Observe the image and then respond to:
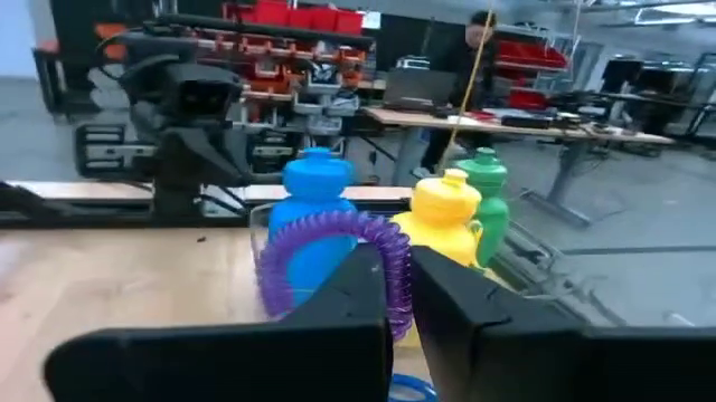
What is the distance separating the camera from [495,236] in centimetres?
42.1

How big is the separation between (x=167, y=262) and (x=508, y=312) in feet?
1.514

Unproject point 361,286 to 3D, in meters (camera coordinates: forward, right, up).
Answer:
(0.073, 0.001, -0.017)

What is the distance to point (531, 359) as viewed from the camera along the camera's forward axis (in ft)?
0.155

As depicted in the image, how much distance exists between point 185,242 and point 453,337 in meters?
0.482

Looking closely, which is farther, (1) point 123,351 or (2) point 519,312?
(2) point 519,312

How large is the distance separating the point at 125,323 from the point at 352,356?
38.9cm

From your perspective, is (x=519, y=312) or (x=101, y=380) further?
(x=519, y=312)

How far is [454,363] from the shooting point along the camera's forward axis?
0.074 metres

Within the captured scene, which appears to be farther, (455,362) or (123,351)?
(455,362)

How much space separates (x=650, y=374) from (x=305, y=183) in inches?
9.92

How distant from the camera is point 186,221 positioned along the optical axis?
504mm

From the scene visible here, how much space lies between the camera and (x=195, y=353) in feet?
0.113

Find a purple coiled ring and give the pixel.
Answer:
(330, 259)

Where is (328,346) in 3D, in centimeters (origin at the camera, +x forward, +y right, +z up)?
(3.4, -0.3, -1.4)

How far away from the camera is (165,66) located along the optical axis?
0.350 m

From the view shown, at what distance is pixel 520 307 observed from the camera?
6.4cm

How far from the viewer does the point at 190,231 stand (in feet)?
1.688
